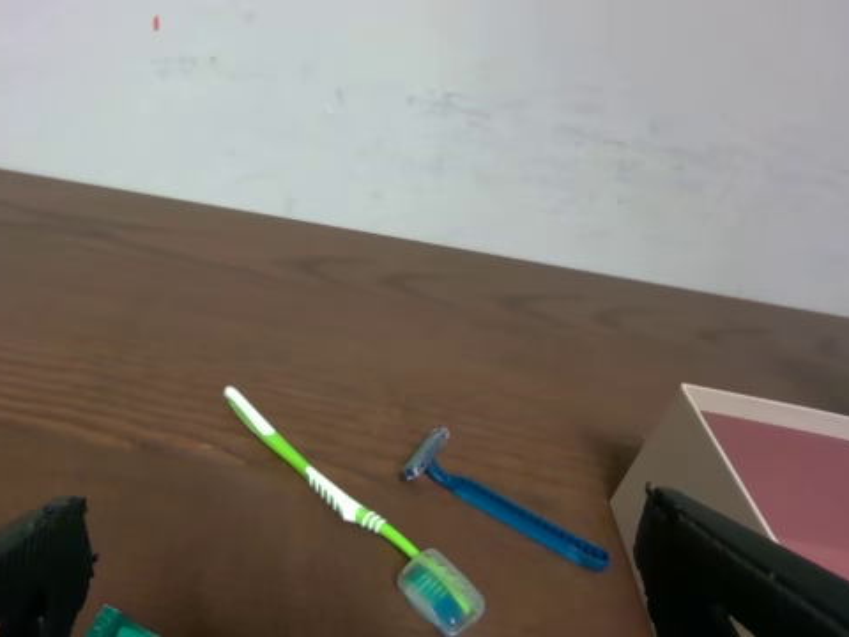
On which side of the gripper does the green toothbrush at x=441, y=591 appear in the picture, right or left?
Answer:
right
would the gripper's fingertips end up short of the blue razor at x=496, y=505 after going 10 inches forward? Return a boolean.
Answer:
false
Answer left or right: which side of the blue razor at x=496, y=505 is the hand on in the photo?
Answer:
left
